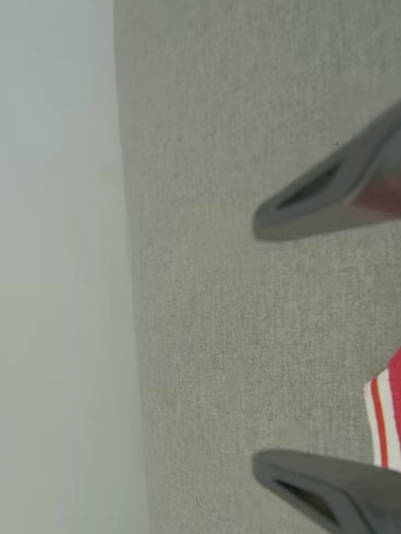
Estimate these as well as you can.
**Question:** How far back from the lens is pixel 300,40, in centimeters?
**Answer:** 28.0 centimeters

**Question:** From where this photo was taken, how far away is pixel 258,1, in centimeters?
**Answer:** 30.9 centimeters

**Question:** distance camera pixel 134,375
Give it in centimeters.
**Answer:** 60.3 centimeters

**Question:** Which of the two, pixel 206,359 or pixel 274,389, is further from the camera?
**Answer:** pixel 206,359

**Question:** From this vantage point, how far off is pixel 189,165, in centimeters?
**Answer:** 36.1 centimeters

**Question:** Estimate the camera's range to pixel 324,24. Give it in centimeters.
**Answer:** 26.8 centimeters

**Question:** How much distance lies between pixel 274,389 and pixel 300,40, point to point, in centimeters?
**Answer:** 18.0 centimeters

